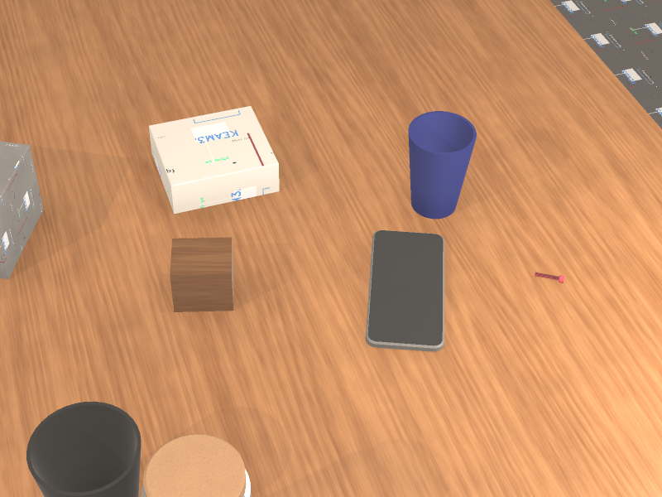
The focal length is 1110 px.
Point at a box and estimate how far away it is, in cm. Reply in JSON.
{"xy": [213, 159], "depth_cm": 116.1}
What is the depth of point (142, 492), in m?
0.78
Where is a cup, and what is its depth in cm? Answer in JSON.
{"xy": [436, 167], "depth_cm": 110.4}
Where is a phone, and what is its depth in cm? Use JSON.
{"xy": [406, 291], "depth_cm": 107.9}
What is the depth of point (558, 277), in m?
1.10
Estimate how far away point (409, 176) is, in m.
1.21
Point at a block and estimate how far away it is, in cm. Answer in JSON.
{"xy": [202, 274], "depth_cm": 102.9}
